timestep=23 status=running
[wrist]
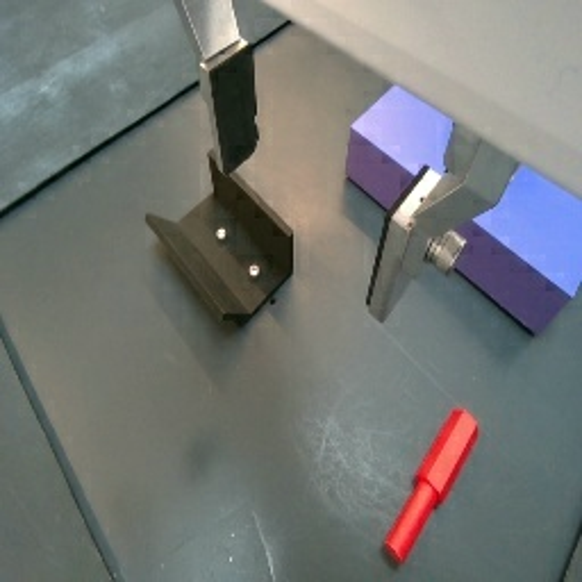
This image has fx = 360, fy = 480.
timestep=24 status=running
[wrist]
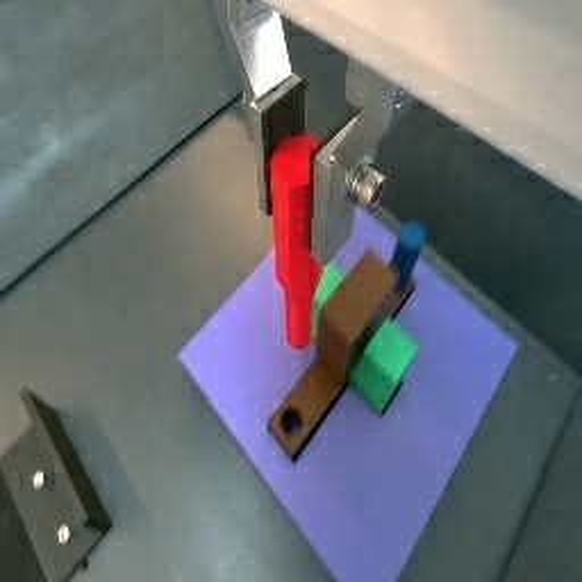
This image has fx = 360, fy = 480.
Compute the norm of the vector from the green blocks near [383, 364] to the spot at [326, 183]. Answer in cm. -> 18 centimeters
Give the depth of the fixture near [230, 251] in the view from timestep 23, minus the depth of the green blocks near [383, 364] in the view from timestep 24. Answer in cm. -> 9 centimeters
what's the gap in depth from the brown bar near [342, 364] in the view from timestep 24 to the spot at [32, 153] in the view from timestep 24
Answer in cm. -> 15 centimeters
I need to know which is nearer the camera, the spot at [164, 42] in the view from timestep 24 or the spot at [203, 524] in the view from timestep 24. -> The spot at [203, 524] in the view from timestep 24
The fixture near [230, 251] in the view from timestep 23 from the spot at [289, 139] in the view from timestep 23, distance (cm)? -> 15 centimeters
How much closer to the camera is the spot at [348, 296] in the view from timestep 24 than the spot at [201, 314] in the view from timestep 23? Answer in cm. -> 7 centimeters
